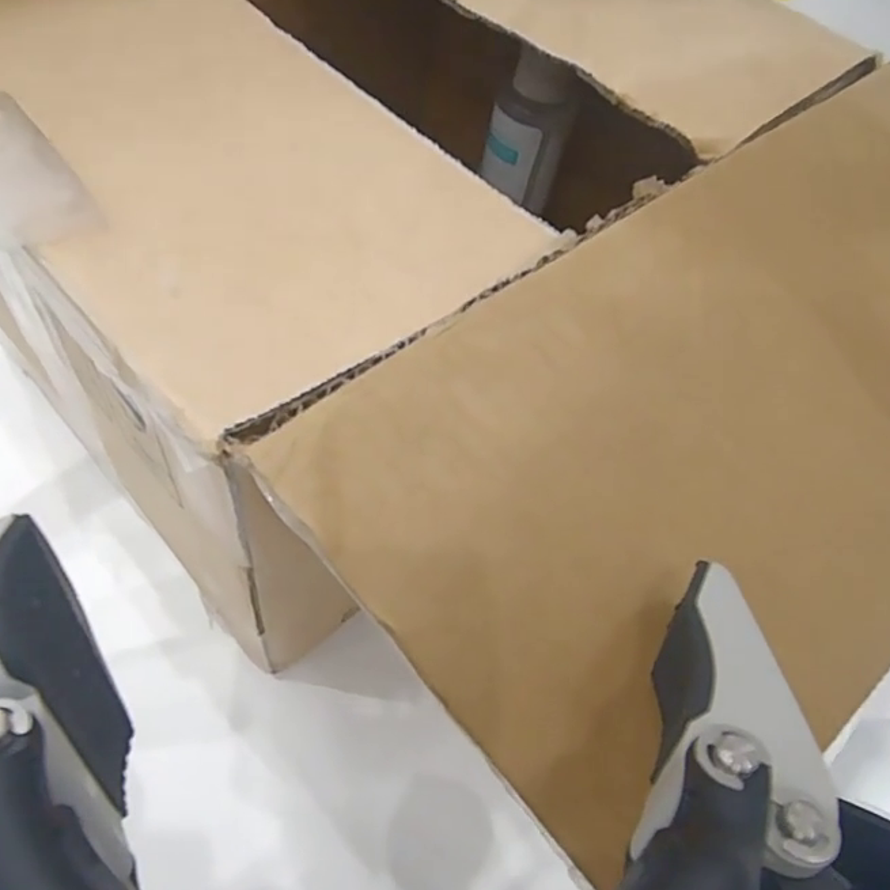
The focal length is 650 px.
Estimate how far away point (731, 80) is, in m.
0.220
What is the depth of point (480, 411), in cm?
14.0
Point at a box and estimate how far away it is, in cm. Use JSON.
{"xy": [791, 332], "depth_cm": 16.6}
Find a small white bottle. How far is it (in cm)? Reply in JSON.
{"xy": [537, 108], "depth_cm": 30.1}
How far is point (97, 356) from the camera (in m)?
0.153
